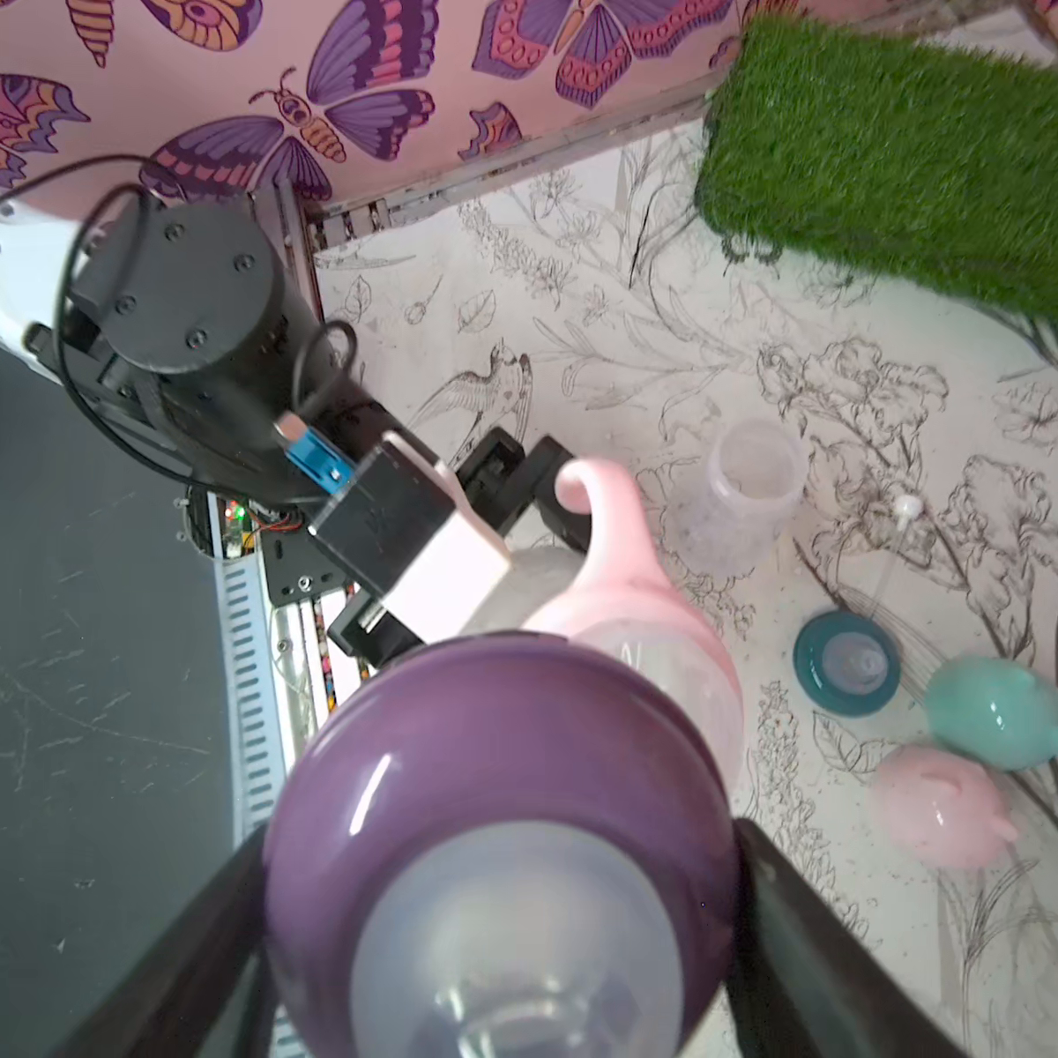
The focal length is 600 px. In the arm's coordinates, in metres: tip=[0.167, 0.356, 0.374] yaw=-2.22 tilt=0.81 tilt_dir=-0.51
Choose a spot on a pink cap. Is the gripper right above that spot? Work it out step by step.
Pink cap: at (938, 816)
Where the gripper would land: (574, 767)
Gap right in the image ~ 0.219 m
Gap up in the image ~ -0.022 m
Image right, in the arm's axes = (cos(yaw), sin(yaw)) = (cos(-2.22), sin(-2.22)) = (-0.605, -0.797)
Image up, in the arm's axes = (-sin(yaw), cos(yaw)) = (0.797, -0.605)
Move = gap right * image right + gap up * image up = 0.219 * (-0.605, -0.797) + (-0.022) * (0.797, -0.605) = (-0.150, -0.161) m
Goal = tip + move = (0.167, 0.356) + (-0.150, -0.161) = (0.017, 0.195) m
Distance to move = sqrt((-0.150)**2 + (-0.161)**2) = 0.220 m
Lined up (within 0.02 m)? 0.220 >= 0.02, so no
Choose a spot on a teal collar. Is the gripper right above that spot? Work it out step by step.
Teal collar: at (848, 662)
Where the gripper would land: (574, 767)
Gap right in the image ~ 0.188 m
Gap up in the image ~ 0.065 m
Image right, in the arm's axes = (cos(yaw), sin(yaw)) = (cos(-2.22), sin(-2.22)) = (-0.605, -0.797)
Image up, in the arm's axes = (-sin(yaw), cos(yaw)) = (0.797, -0.605)
Move = gap right * image right + gap up * image up = 0.188 * (-0.605, -0.797) + 0.065 * (0.797, -0.605) = (-0.062, -0.189) m
Goal = tip + move = (0.167, 0.356) + (-0.062, -0.189) = (0.105, 0.167) m
Distance to move = sqrt((-0.062)**2 + (-0.189)**2) = 0.199 m
Lined up (within 0.02 m)? 0.199 >= 0.02, so no
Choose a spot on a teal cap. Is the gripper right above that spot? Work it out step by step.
Teal cap: at (994, 715)
Where the gripper would land: (574, 767)
Gap right in the image ~ 0.264 m
Gap up in the image ~ 0.033 m
Image right, in the arm's axes = (cos(yaw), sin(yaw)) = (cos(-2.22), sin(-2.22)) = (-0.605, -0.797)
Image up, in the arm's axes = (-sin(yaw), cos(yaw)) = (0.797, -0.605)
Move = gap right * image right + gap up * image up = 0.264 * (-0.605, -0.797) + 0.033 * (0.797, -0.605) = (-0.133, -0.230) m
Goal = tip + move = (0.167, 0.356) + (-0.133, -0.230) = (0.034, 0.126) m
Distance to move = sqrt((-0.133)**2 + (-0.230)**2) = 0.266 m
Lined up (within 0.02 m)? 0.266 >= 0.02, so no
